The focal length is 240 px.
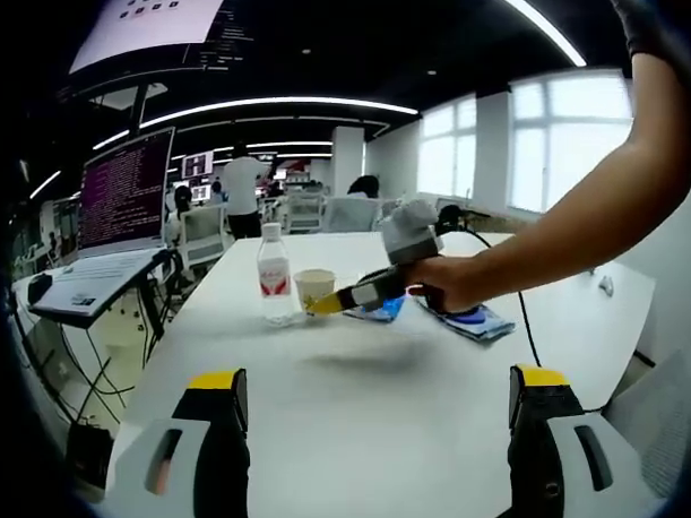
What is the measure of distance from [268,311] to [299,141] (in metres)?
6.261

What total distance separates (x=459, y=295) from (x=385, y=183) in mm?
6066

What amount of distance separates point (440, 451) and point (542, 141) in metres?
3.073

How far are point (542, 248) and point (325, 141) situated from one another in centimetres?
658.3

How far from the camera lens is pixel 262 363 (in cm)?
31.0

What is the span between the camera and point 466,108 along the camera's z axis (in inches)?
115.22

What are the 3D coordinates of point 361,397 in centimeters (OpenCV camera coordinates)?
(1.6, 16.6, 25.5)

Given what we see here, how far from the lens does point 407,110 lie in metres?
3.894

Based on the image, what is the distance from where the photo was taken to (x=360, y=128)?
5.472 m

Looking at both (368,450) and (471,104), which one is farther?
(471,104)

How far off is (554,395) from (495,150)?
3.470m

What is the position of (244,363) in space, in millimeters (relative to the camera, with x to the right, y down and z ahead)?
(-151, 149, 306)

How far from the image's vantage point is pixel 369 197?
208.8 cm

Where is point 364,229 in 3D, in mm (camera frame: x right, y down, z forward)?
(149, -235, 1870)

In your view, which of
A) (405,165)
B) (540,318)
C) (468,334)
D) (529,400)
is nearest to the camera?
(529,400)

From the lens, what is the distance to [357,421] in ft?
0.722

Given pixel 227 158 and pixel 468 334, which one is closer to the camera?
pixel 468 334

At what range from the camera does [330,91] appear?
12.277 ft

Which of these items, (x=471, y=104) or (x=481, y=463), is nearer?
(x=481, y=463)

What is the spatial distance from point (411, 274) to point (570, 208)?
0.197 m

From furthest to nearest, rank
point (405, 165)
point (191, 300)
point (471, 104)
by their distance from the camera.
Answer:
point (405, 165) > point (471, 104) > point (191, 300)

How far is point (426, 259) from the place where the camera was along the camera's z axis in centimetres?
27.2

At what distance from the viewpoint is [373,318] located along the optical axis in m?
0.425
